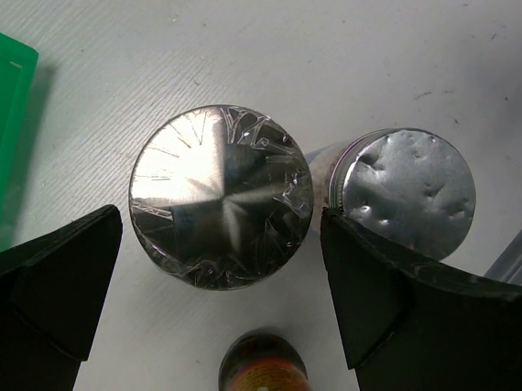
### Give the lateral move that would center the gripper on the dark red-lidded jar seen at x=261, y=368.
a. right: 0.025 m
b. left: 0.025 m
a.

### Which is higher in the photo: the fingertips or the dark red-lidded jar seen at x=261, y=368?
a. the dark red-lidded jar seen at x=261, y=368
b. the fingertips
b.

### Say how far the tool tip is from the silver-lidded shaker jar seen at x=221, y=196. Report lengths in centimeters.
2.1 cm

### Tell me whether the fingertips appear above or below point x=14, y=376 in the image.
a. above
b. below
a.

